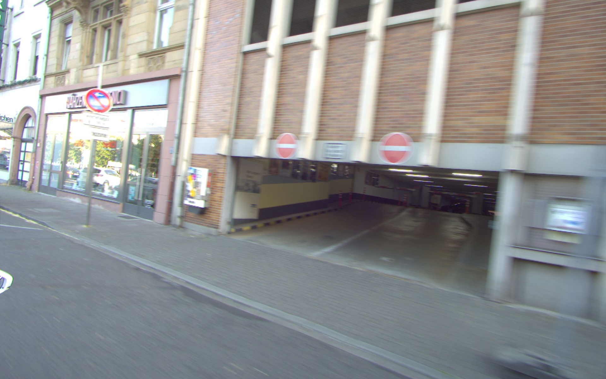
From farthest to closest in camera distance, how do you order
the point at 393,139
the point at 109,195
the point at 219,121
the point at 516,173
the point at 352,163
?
the point at 109,195 → the point at 219,121 → the point at 352,163 → the point at 393,139 → the point at 516,173

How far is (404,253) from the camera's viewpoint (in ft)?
26.0

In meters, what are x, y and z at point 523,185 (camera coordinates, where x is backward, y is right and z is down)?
(-5.09, 3.58, -0.19)

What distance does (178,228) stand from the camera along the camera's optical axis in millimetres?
9083

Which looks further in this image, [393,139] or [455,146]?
[393,139]

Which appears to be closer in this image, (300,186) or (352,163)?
(352,163)

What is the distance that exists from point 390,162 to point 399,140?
0.44 meters

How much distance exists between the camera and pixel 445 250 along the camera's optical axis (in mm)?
8466

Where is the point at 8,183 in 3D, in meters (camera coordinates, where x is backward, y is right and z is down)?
(-16.50, -15.68, -0.73)

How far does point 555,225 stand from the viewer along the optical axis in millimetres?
4739

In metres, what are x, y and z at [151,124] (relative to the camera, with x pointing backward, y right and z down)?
(-10.25, -5.05, -2.32)

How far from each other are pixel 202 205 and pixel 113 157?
9.82m

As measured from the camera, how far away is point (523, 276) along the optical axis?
199 inches

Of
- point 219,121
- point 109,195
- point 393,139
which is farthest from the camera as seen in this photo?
point 109,195

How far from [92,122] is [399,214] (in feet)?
40.1

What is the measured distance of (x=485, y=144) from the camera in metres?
5.31

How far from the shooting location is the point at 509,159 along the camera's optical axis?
497 centimetres

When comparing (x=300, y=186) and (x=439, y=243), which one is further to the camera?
(x=300, y=186)

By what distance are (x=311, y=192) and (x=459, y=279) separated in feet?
25.8

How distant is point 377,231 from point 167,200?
6743 mm

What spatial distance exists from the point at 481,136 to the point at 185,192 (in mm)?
7611

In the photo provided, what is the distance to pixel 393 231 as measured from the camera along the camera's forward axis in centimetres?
1048

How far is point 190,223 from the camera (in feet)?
29.5
